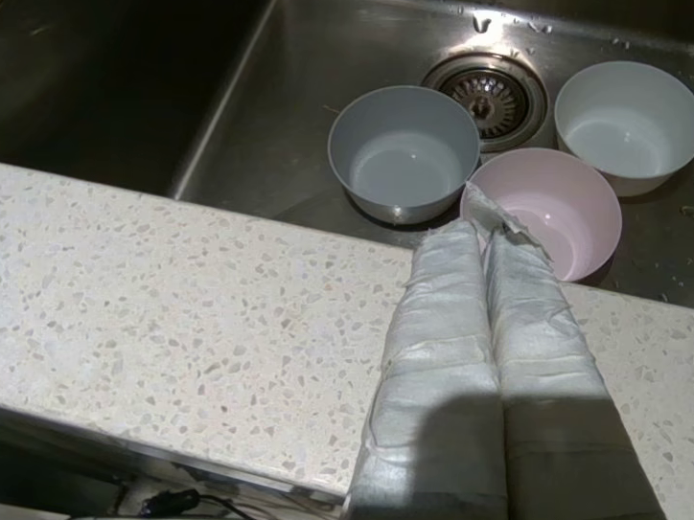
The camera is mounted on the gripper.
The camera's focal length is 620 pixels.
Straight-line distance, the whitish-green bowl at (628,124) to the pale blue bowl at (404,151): 19.6 centimetres.
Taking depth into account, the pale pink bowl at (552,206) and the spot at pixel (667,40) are 22.6 centimetres apart.
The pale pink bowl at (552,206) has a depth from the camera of 47.4 centimetres.
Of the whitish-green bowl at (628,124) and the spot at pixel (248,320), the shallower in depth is the spot at pixel (248,320).
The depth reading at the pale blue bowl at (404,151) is 53.2 centimetres.
